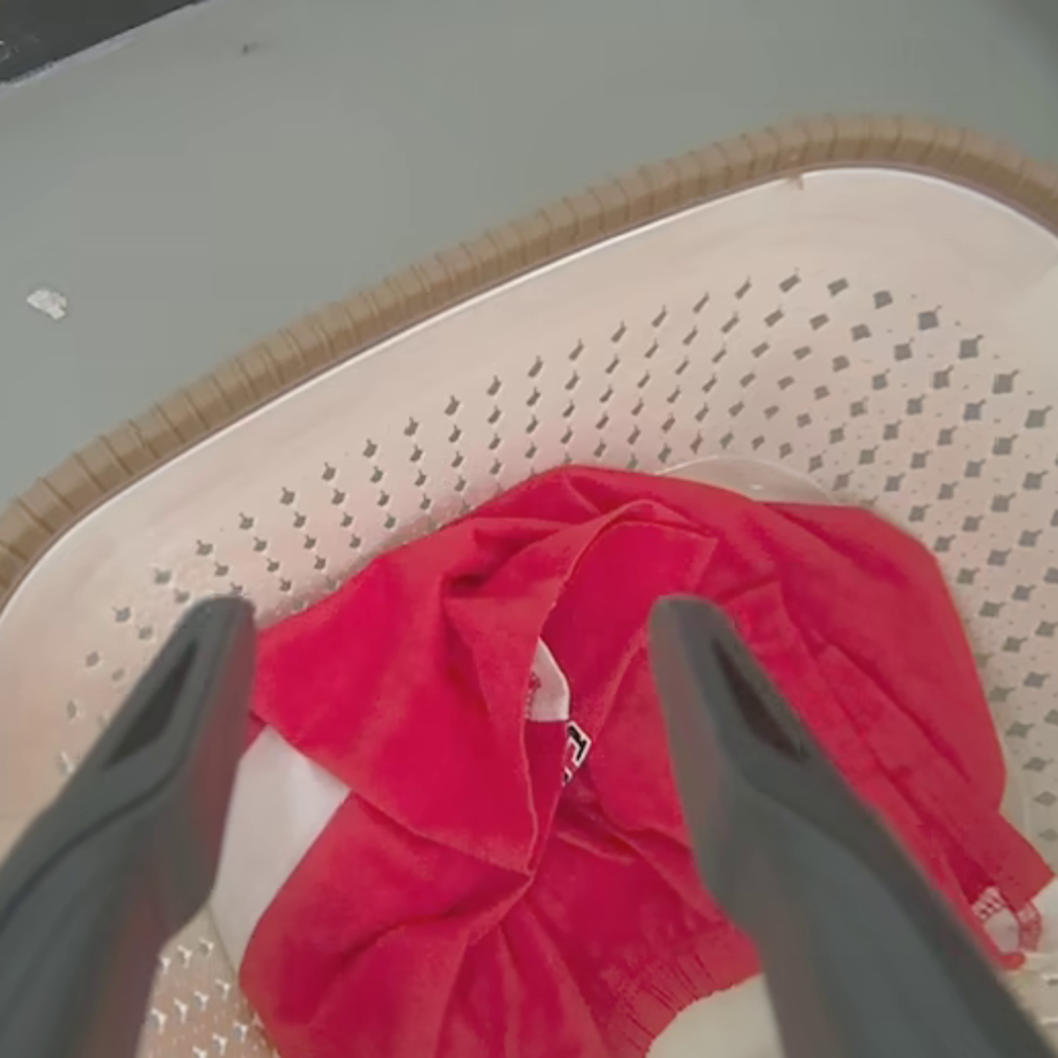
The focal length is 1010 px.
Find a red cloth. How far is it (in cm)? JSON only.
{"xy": [496, 936], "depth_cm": 26.0}
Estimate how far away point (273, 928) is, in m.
0.27
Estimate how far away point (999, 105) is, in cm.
43.9
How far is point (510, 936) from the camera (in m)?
0.26
